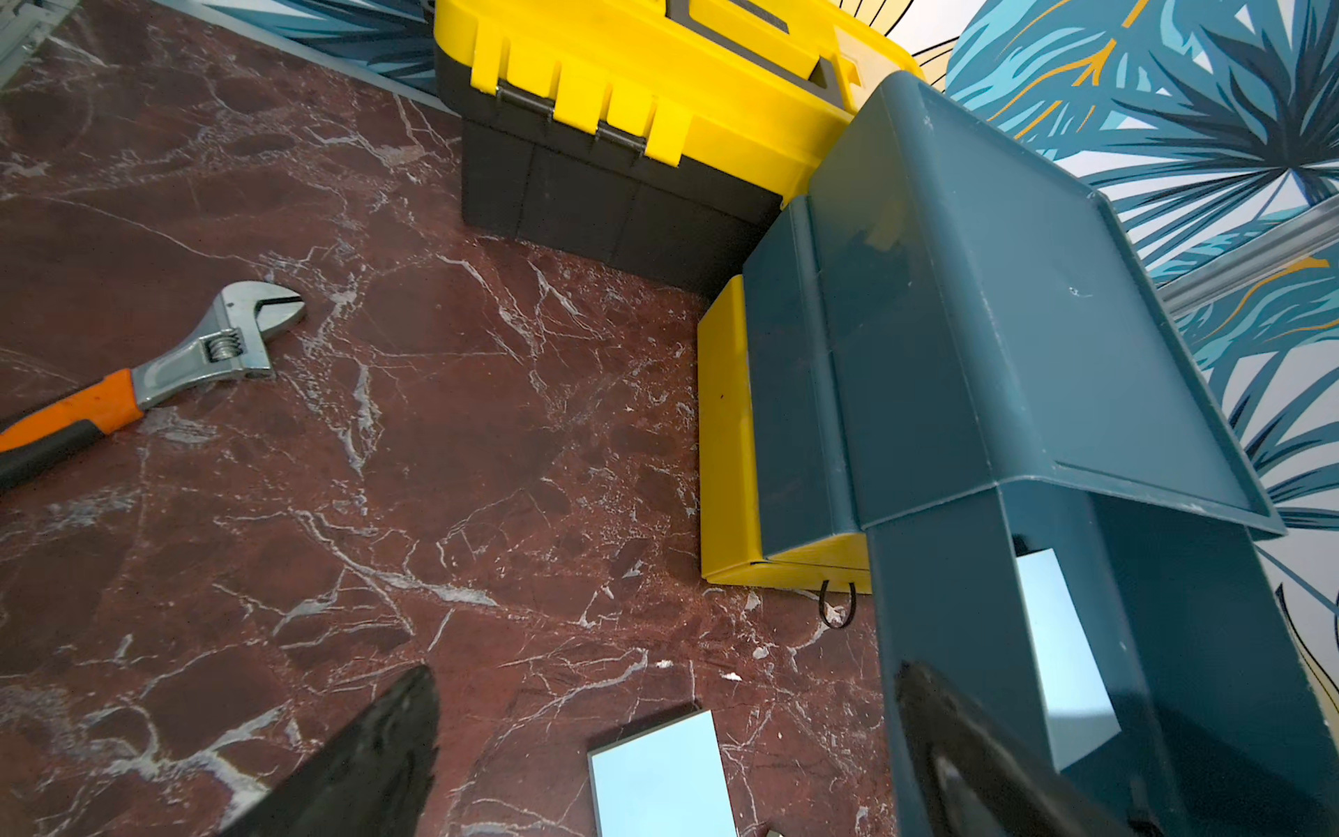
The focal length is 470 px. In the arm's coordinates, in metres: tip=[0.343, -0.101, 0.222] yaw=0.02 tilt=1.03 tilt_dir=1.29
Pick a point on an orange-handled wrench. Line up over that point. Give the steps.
Orange-handled wrench: at (144, 371)
Where the gripper would land: (504, 684)
Error right in the image ≈ -0.201 m
Error up in the image ≈ 0.134 m
Image right, in the arm's axes = (cos(yaw), sin(yaw)) = (cos(0.02), sin(0.02)) = (1.000, 0.020)
Image up, in the arm's axes = (-sin(yaw), cos(yaw)) = (-0.020, 1.000)
Move = error right * image right + error up * image up = -0.201 * (1.000, 0.020) + 0.134 * (-0.020, 1.000) = (-0.204, 0.130) m
Goal = tip + move = (0.343, -0.101) + (-0.204, 0.130) = (0.139, 0.029) m
Distance to move = sqrt((-0.204)^2 + 0.130^2) = 0.242 m
Already lined up (within 0.02 m)? 0.242 >= 0.02, so no
